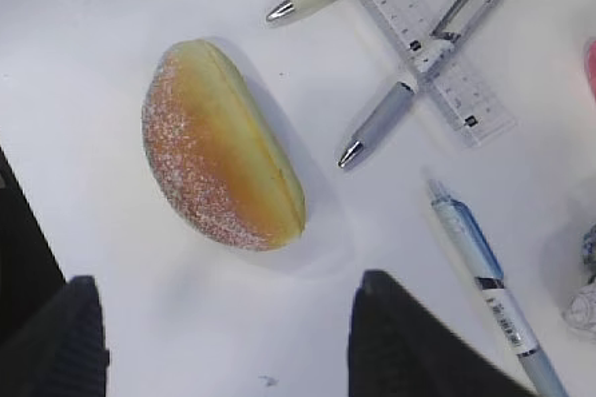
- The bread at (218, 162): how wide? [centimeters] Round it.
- The bread at (218, 162): about 6 centimeters.
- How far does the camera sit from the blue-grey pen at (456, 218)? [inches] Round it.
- Maybe 13 inches.
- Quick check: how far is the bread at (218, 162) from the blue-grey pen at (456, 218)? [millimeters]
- Around 129 millimeters.
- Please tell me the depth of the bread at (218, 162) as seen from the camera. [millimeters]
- The depth is 302 millimeters.
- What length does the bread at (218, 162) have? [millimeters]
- That's around 106 millimeters.
